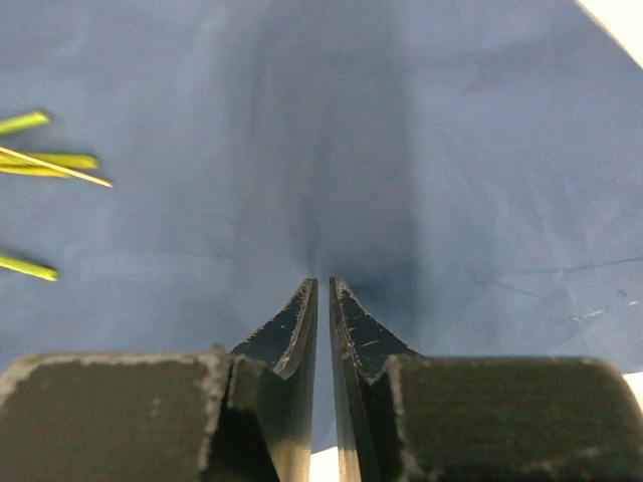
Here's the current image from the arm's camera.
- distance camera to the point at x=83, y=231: 20 cm
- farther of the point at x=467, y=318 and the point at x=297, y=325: The point at x=467, y=318
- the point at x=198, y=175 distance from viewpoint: 18 cm
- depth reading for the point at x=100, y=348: 21 cm
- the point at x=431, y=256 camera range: 16 cm
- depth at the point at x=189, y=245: 19 cm
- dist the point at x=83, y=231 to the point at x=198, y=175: 7 cm
